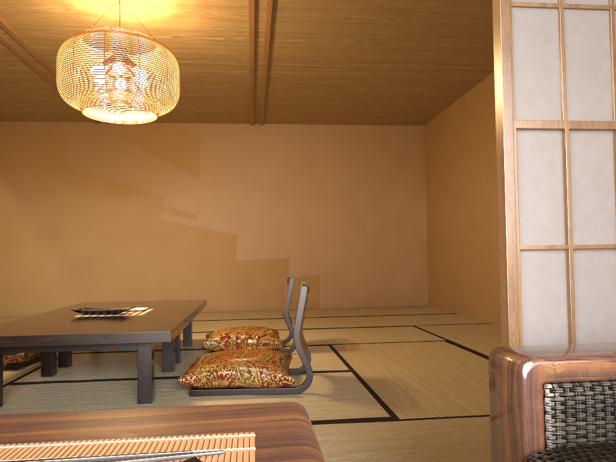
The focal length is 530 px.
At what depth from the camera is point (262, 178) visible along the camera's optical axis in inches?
281

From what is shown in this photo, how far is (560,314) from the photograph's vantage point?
7.55 feet

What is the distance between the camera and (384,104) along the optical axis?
249 inches

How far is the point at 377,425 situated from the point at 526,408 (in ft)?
4.77

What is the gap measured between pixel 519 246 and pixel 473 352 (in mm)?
2730

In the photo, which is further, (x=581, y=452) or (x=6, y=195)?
(x=6, y=195)

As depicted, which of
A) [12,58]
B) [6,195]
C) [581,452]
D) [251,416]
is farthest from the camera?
[6,195]

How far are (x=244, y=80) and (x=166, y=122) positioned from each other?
201cm

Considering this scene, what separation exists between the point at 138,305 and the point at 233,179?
339 cm

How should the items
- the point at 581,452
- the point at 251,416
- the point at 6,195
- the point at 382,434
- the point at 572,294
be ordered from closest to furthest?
the point at 251,416
the point at 581,452
the point at 572,294
the point at 382,434
the point at 6,195

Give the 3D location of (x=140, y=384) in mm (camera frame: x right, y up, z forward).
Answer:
(-807, -689, 2569)

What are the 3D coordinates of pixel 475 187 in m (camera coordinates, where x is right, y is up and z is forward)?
(1.80, 0.58, 5.74)

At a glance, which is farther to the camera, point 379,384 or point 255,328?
point 255,328

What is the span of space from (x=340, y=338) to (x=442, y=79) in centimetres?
289

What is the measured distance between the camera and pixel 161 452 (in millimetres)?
516

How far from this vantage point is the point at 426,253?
734 cm

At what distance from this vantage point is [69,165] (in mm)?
6887

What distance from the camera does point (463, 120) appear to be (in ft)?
19.8

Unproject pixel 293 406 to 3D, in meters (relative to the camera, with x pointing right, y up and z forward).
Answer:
(-0.02, -0.21, 0.68)

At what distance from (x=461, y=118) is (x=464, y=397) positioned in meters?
4.24

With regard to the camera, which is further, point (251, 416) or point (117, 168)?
point (117, 168)

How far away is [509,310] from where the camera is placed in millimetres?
1249

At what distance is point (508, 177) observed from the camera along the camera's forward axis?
1.26 meters
